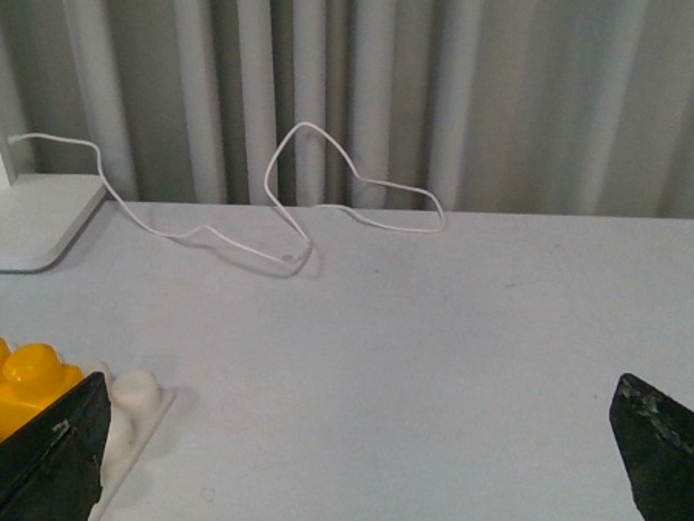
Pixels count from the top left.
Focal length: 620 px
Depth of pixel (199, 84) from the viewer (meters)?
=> That's 0.564 metres.
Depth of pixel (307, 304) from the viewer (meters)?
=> That's 0.459 metres.
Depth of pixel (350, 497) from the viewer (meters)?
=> That's 0.319 metres.
